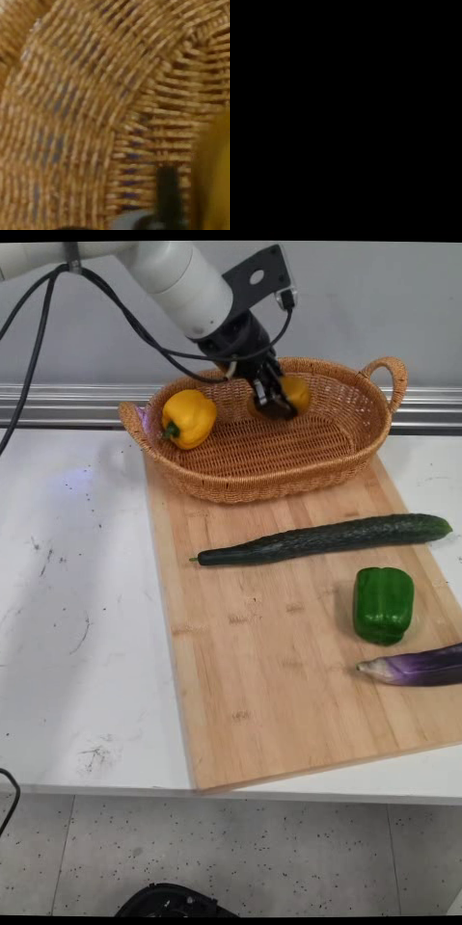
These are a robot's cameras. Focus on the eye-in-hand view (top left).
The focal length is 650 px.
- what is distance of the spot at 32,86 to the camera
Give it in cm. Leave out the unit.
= 27.0
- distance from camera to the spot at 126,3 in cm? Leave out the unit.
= 27.7
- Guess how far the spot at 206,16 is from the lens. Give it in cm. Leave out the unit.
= 28.6
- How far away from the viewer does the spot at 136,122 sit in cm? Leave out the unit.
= 28.9
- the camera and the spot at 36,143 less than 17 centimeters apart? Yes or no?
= no
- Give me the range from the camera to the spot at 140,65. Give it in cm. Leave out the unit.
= 28.7
